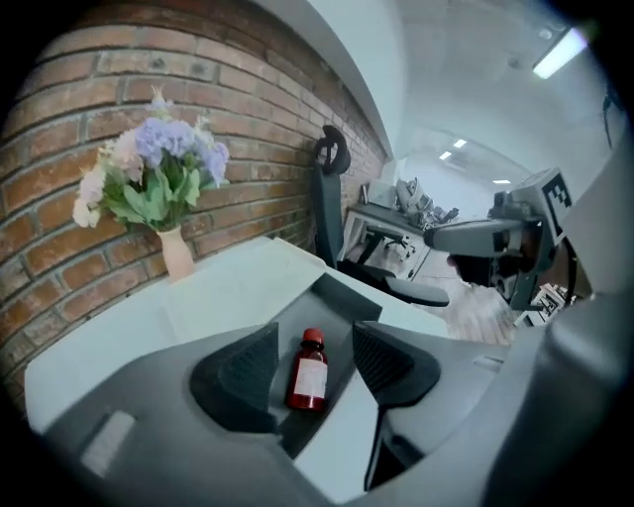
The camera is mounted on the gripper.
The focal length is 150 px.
[INFO] distance camera to the bottle: 14 cm.
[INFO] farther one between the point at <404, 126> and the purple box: Can't see any purple box.
